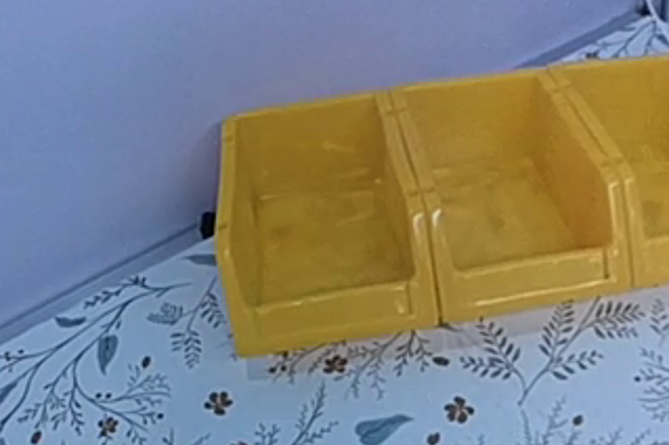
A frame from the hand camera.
To fit around the yellow plastic bin seen at (321, 231), the fingers should spread 0.119 meters.
Measured point to point, the yellow plastic bin seen at (321, 231) and the yellow three-compartment bin seen at (462, 200) are 0.106 meters apart.
